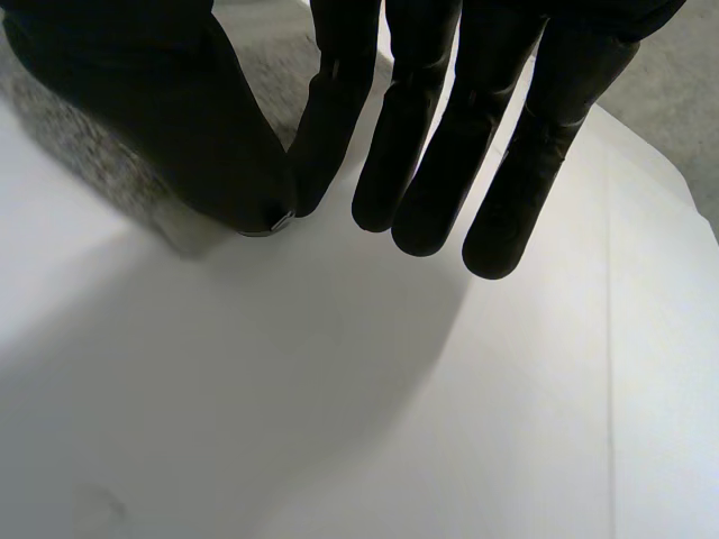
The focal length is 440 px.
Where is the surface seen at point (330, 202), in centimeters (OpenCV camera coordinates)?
(-0.9, -2.4, 16.9)

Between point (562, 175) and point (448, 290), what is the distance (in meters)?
0.199

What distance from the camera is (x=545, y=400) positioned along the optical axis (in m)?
0.160

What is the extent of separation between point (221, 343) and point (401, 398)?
54 mm

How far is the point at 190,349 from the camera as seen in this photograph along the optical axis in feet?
0.360

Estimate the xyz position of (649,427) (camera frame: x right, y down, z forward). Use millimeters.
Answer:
(120, 66, 179)

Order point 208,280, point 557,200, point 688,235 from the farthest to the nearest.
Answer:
point 688,235 → point 557,200 → point 208,280

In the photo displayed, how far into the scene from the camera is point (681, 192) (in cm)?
47.7

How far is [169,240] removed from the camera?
125mm

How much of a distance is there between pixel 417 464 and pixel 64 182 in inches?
4.87

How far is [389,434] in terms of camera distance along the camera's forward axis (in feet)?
0.400

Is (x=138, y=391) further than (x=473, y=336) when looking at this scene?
No

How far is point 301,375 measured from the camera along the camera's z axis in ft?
0.392

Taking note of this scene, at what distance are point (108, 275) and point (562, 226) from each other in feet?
0.779

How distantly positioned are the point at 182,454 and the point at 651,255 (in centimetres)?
31.7

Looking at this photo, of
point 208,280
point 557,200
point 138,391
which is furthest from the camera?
point 557,200

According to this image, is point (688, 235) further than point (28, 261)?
Yes

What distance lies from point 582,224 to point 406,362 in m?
0.196

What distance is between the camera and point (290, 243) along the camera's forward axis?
14.7 cm

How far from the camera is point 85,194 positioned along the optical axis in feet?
0.398

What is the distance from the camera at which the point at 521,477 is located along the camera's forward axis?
0.442 ft

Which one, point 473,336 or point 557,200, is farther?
point 557,200

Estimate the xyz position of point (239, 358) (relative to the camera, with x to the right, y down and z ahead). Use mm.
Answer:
(-30, 24, 114)
